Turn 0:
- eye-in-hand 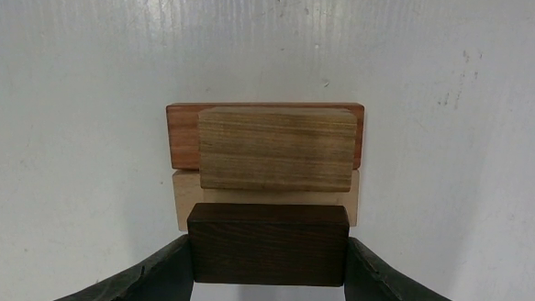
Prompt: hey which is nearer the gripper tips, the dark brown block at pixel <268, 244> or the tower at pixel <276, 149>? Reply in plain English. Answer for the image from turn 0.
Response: Of the two candidates, the dark brown block at pixel <268, 244> and the tower at pixel <276, 149>, the one nearest the TCP is the dark brown block.

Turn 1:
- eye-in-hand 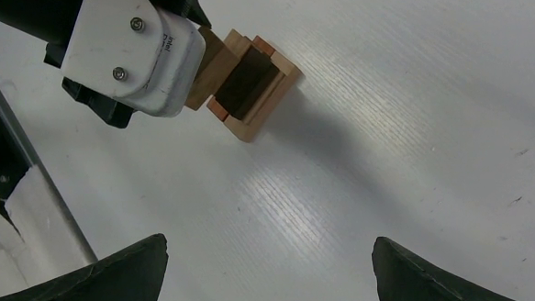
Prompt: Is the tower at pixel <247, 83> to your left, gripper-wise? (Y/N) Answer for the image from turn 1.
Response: Y

